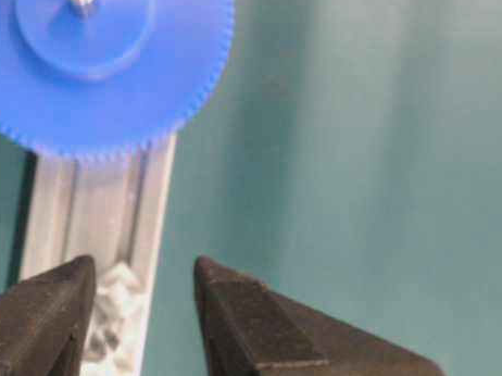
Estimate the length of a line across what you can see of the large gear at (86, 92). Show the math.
Actual size ≈ 6.1 cm
Edge pixels: (86, 13), (86, 157)
Size in the image = 157 - 13 = 144 px
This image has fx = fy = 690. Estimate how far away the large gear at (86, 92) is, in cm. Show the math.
Distance from the camera = focal length · actual size / size in the image = 690 · 6.1 / 144 = 29.2 cm
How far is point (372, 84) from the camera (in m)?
0.36
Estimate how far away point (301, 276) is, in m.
0.34
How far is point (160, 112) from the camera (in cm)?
30.5
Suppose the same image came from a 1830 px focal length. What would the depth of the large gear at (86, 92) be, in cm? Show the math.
Distance from the camera = focal length · actual size / size in the image = 1830 · 6.1 / 144 = 77.5 cm
